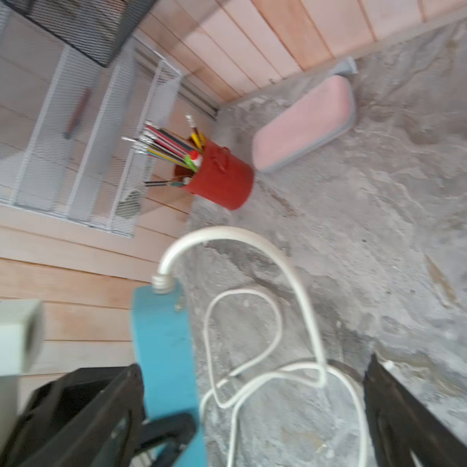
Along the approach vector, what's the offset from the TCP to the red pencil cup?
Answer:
37.1 cm more.
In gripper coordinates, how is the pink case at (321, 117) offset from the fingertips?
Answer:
8.7 cm to the right, 5.7 cm up and 32.4 cm forward, gripper frame.
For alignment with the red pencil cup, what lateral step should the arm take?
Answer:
My estimate is 6.0 cm to the left.
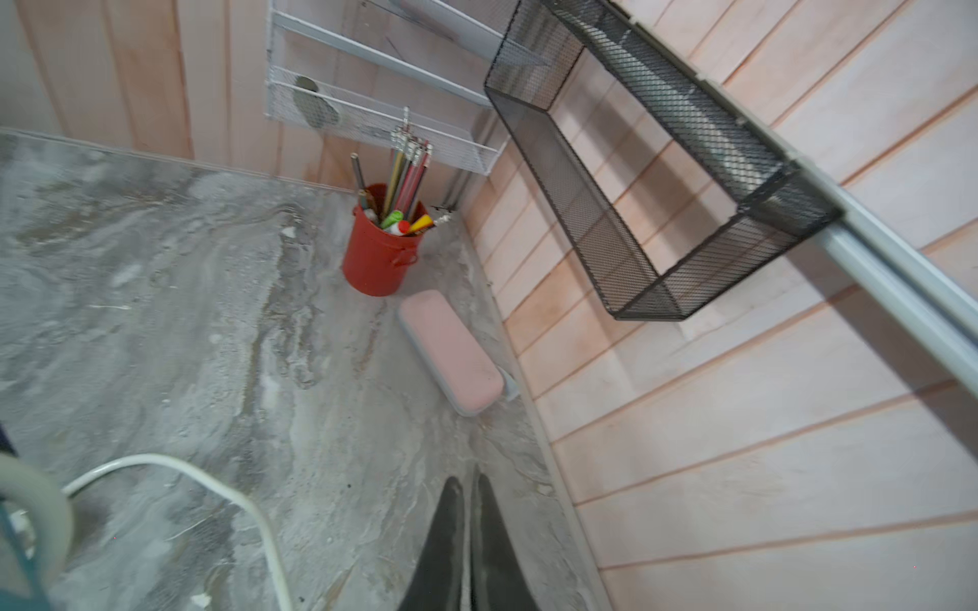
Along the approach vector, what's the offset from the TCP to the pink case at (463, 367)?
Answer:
29.6 cm more.
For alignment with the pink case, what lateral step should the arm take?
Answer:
My estimate is 1.1 cm to the left.
